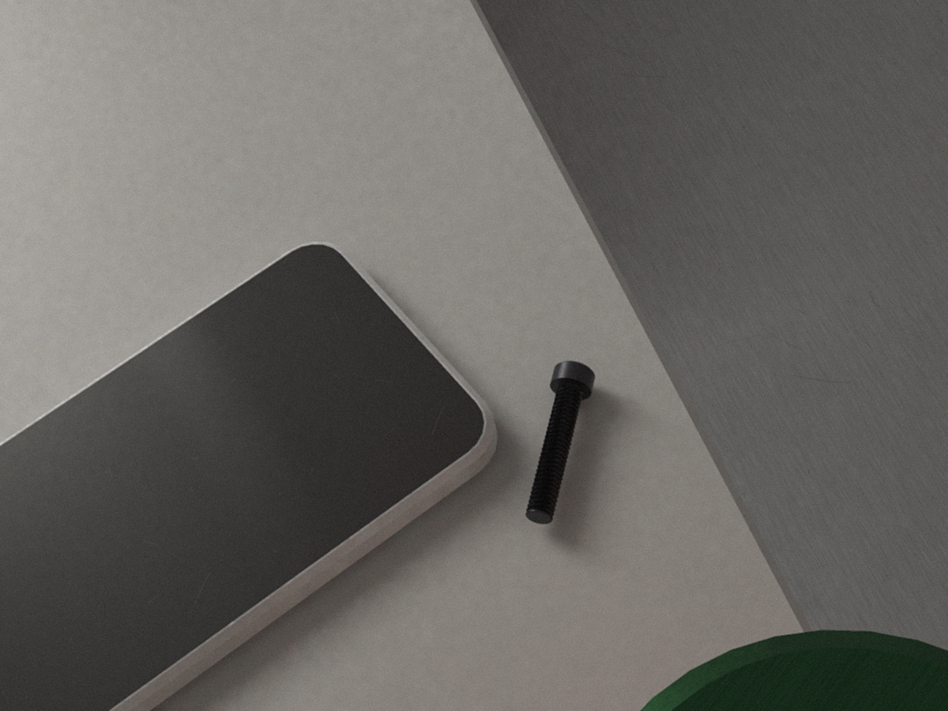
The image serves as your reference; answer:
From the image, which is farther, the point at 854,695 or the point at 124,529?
the point at 124,529

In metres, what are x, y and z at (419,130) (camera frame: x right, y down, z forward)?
(-0.014, -0.057, 0.417)

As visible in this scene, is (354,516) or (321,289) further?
(321,289)

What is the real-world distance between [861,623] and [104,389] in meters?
1.032

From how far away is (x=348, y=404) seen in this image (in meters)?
0.365

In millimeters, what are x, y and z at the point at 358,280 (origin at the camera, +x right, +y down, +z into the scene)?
(-27, -17, 383)

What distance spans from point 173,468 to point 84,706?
0.183 feet

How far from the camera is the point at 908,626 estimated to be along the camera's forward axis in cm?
130.3

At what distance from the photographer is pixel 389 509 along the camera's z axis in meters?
0.349

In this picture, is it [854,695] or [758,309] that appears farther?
[758,309]

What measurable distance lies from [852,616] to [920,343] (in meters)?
0.267

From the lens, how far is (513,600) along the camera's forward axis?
34.2 centimetres

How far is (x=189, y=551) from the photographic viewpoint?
351mm

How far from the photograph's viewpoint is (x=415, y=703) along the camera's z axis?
333mm

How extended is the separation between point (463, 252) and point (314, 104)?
65mm

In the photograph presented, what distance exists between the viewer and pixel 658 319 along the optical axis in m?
1.497

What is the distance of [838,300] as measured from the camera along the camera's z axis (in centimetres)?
147.8
